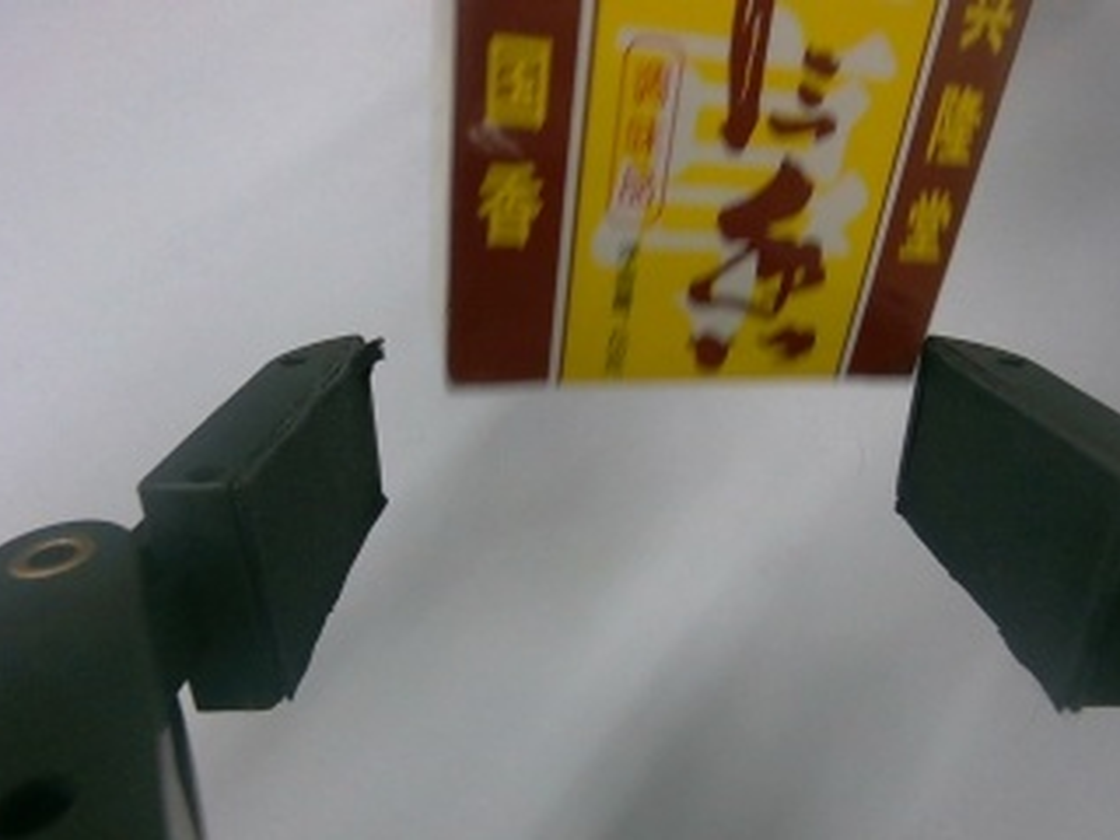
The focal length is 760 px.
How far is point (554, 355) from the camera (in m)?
0.106
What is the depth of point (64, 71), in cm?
29.5
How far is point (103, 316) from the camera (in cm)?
21.9
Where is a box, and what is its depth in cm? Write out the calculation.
Position in the image: (719, 152)
Edges: (453, 192), (971, 192)
Size in pixels = 971 - 453 = 518 px
True size ~ 6.2 cm
Depth = focal length * true size / size in pixels = 760 * 6.2 / 518 = 9.1 cm
